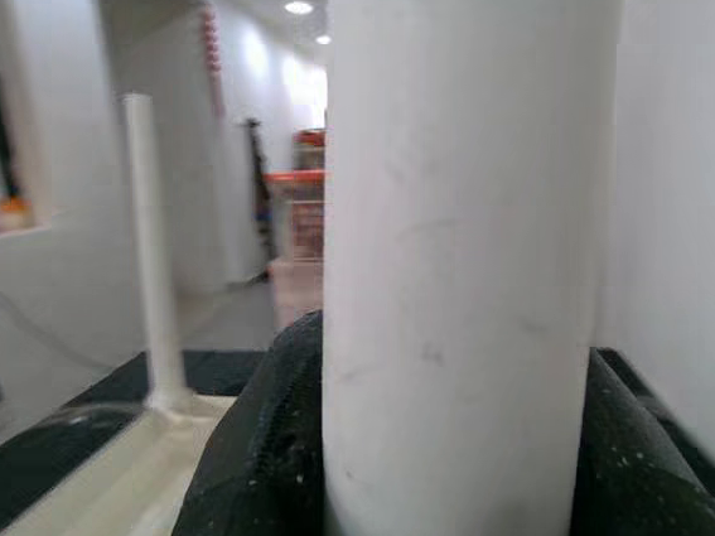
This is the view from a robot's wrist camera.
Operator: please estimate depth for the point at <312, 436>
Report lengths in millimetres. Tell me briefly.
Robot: The point at <312, 436> is at a depth of 62 millimetres.
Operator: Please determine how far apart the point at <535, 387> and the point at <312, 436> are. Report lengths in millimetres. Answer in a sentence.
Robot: The direct distance between the point at <535, 387> and the point at <312, 436> works out to 27 millimetres.
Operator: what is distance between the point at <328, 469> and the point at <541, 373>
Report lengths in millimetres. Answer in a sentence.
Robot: In the real scene, the point at <328, 469> and the point at <541, 373> are separated by 27 millimetres, point to point.
